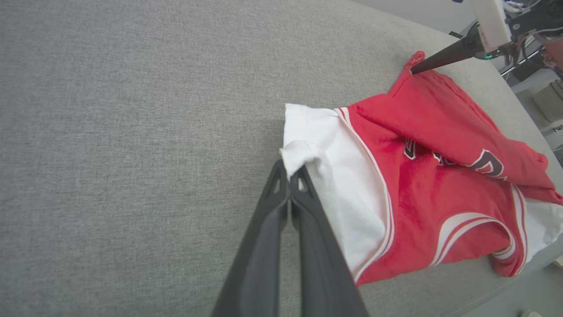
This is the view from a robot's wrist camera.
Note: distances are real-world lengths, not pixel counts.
What is the distance between pixel [202, 139] and pixel [227, 185], measured point to point?

approx 4 centimeters

What is the distance between pixel [158, 54] and pixel [382, 38], measured point to point?

approx 32 centimeters

What is the distance between pixel [180, 287] and pixel [265, 225], measured point to point?

approx 11 centimeters

How much distance separates the camera from pixel [227, 185]?

16 centimeters or so.

Please determine whether pixel [439, 264] is closer to the camera than pixel [202, 139].

No.

please estimate depth for pixel [158, 54]

About 19 centimeters from the camera.

Check which of pixel [265, 225] and pixel [180, 287] is farther from the camera.

Pixel [180, 287] is further.

Pixel [382, 38] — depth?

It's about 33 centimeters away.

